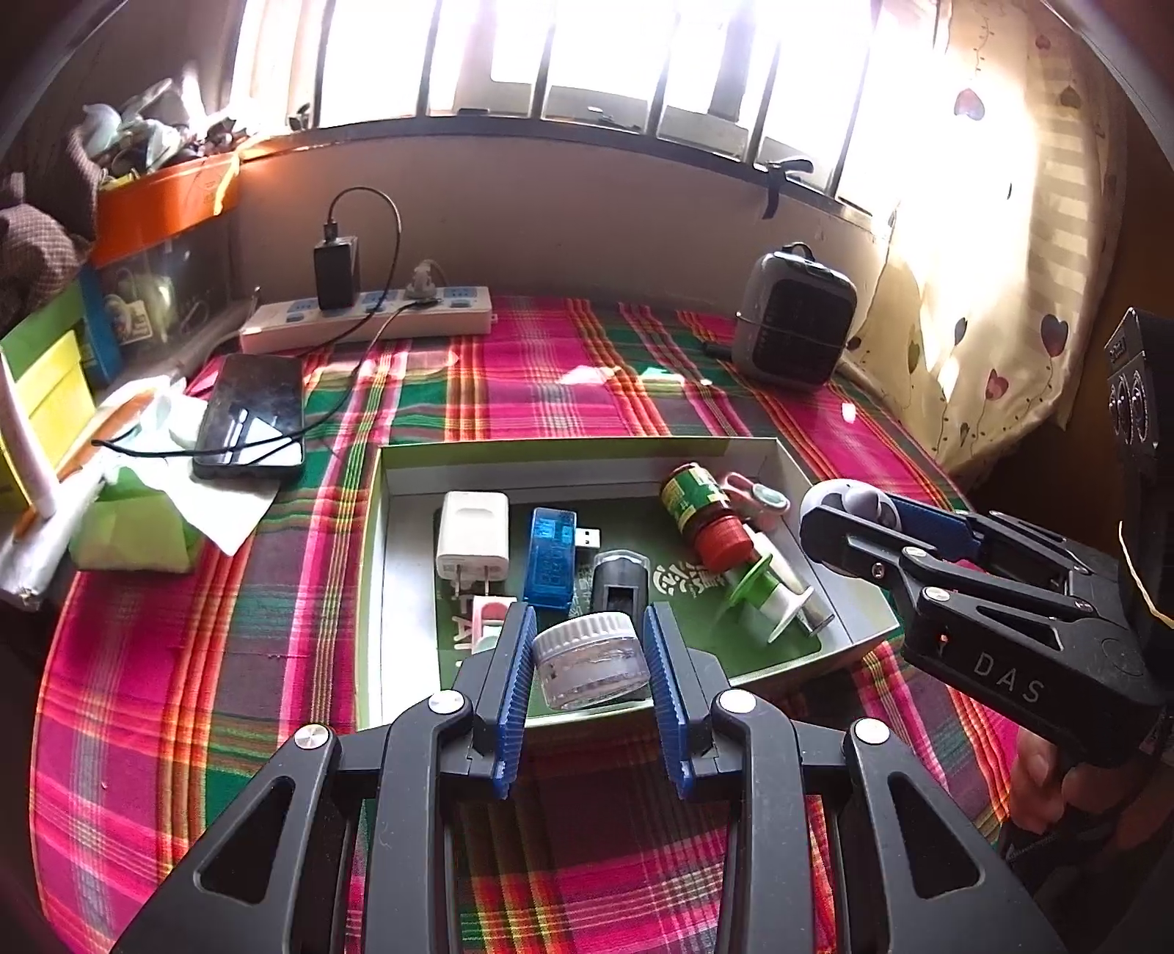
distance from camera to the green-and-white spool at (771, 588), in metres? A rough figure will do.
0.20 m
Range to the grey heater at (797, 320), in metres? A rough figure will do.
0.37 m
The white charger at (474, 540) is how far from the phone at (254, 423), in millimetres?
182 mm
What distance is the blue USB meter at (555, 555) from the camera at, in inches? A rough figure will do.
8 in
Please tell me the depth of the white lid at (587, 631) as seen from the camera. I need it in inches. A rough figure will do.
4 in
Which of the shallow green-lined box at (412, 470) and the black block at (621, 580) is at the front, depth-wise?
The black block
